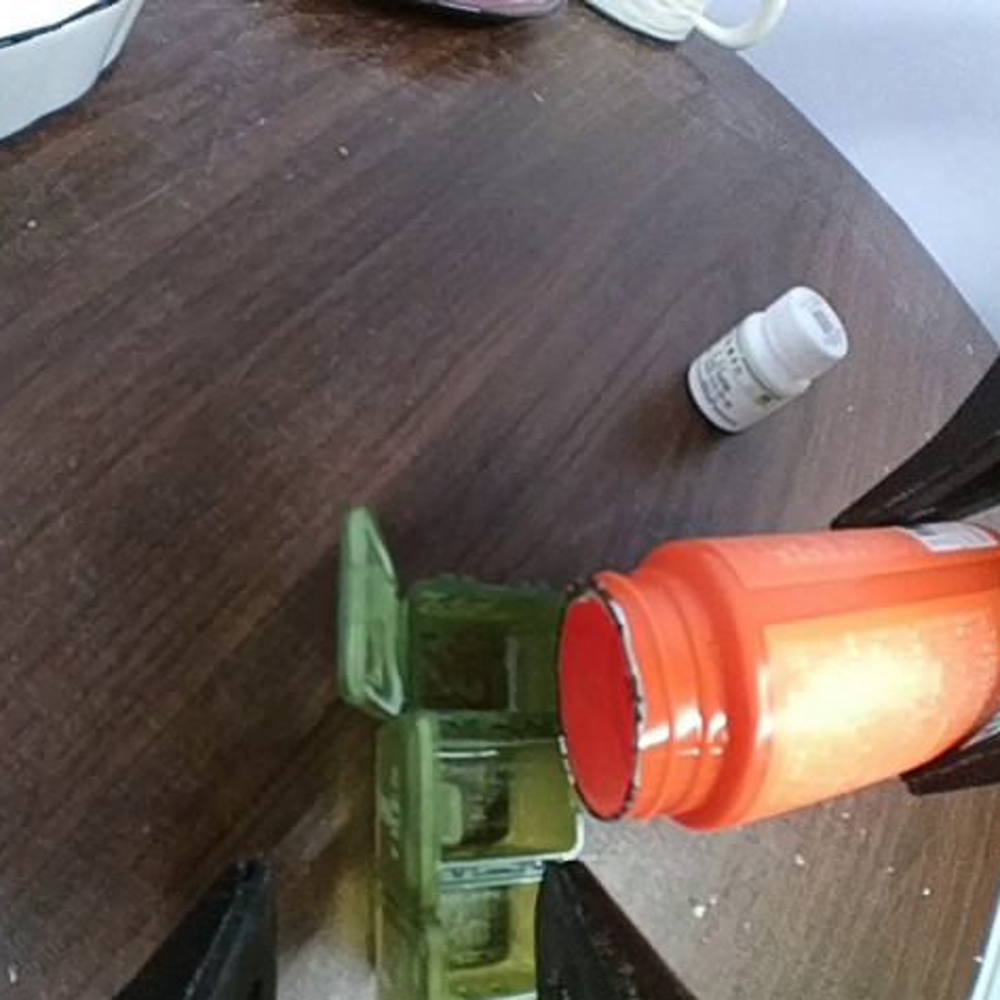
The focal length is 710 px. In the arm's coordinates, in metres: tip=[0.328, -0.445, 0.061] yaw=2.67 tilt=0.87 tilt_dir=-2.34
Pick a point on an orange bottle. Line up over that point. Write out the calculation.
Orange bottle: pixel (750, 680)
Going straight down, the gripper lands at: (408, 896)
Error right in the picture ≈ 0.046 m
Error up in the picture ≈ 0.030 m
Picture right, in the arm's axes = (cos(yaw), sin(yaw)) = (cos(2.67), sin(2.67)) = (-0.891, 0.454)
Picture up, in the arm's axes = (-sin(yaw), cos(yaw)) = (-0.454, -0.891)
Move = error right × picture right + error up × picture up = 0.046 × (-0.891, 0.454) + 0.030 × (-0.454, -0.891) = (-0.055, -0.006) m
Target = tip + move = (0.328, -0.445) + (-0.055, -0.006) = (0.273, -0.451) m
Distance to move = √((-0.055)² + (-0.006)²) = 0.055 m
Lined up to begin with (within 0.02 m)? 0.055 ≥ 0.02, so no
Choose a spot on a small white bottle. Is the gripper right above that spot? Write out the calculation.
Small white bottle: pixel (764, 363)
Going straight down, the gripper lands at: (408, 896)
Error right in the picture ≈ 0.119 m
Error up in the picture ≈ 0.135 m
Picture right, in the arm's axes = (cos(yaw), sin(yaw)) = (cos(2.67), sin(2.67)) = (-0.891, 0.454)
Picture up, in the arm's axes = (-sin(yaw), cos(yaw)) = (-0.454, -0.891)
Move = error right × picture right + error up × picture up = 0.119 × (-0.891, 0.454) + 0.135 × (-0.454, -0.891) = (-0.167, -0.066) m
Target = tip + move = (0.328, -0.445) + (-0.167, -0.066) = (0.161, -0.511) m
Distance to move = √((-0.167)² + (-0.066)²) = 0.180 m
Lined up (within 0.02 m)? 0.180 ≥ 0.02, so no
